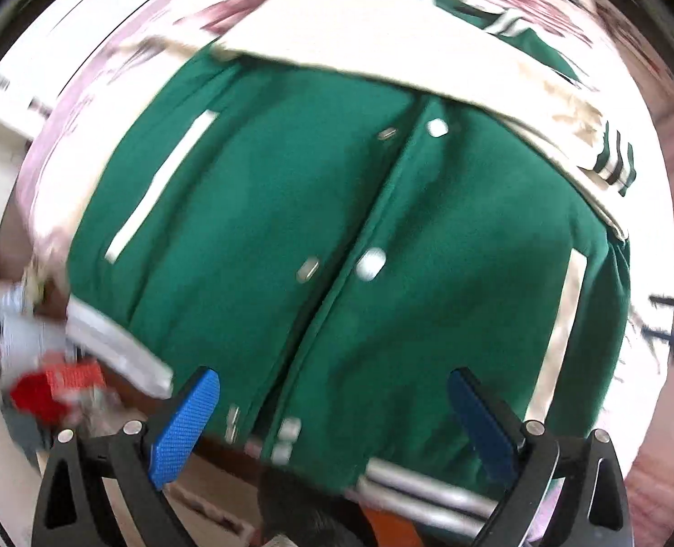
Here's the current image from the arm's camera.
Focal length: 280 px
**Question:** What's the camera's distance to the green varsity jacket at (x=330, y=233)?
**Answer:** 7.3 in.

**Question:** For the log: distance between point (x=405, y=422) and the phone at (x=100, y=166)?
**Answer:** I can't see the phone here.

